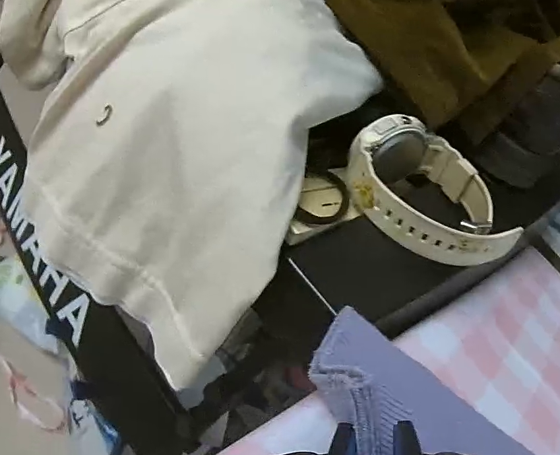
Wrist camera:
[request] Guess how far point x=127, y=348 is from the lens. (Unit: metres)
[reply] ~0.57 metres
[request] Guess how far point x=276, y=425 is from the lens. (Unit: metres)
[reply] ~0.15 metres
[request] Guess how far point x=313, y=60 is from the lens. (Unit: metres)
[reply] ~0.22 metres
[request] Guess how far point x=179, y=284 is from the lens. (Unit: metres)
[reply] ~0.22 metres
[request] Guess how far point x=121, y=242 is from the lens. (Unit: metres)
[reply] ~0.23 metres
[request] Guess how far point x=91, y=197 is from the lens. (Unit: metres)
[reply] ~0.23 metres
